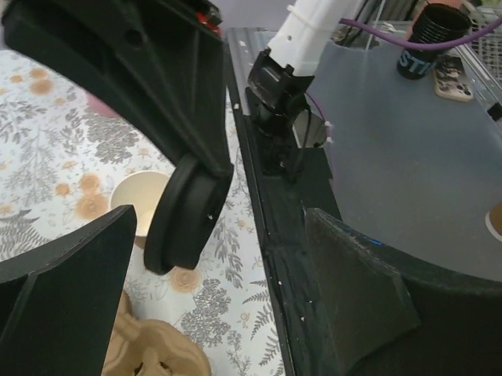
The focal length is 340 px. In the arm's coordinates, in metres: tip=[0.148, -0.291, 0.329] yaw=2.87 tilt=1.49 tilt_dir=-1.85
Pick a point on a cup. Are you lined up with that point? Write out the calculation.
Cup: pixel (141, 190)
Spot straight below the gripper: (204, 336)
Error right in the picture ≈ -0.087 m
Error up in the picture ≈ 0.153 m
Picture right, in the arm's axes = (cos(yaw), sin(yaw)) = (cos(2.87), sin(2.87)) = (-0.963, 0.268)
Picture up, in the arm's axes = (-sin(yaw), cos(yaw)) = (-0.268, -0.963)
Move = error right × picture right + error up × picture up = -0.087 × (-0.963, 0.268) + 0.153 × (-0.268, -0.963) = (0.043, -0.171) m
Goal = tip + move = (0.148, -0.291) + (0.043, -0.171) = (0.191, -0.462) m
Distance to move = √(0.043² + (-0.171)²) = 0.176 m
Lined up (within 0.02 m)? 0.176 ≥ 0.02, so no
